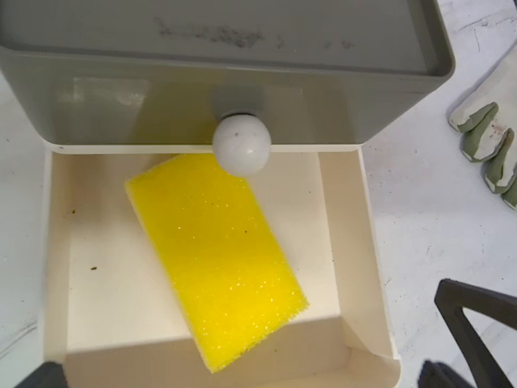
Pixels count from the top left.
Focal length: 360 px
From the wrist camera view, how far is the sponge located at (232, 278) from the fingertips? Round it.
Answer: 12 centimeters.
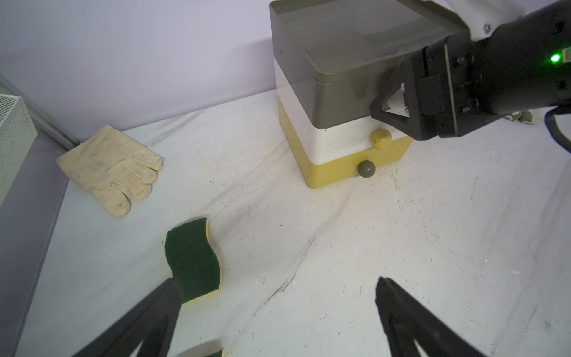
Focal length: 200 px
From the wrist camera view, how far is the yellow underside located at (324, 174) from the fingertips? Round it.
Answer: 26 centimeters.
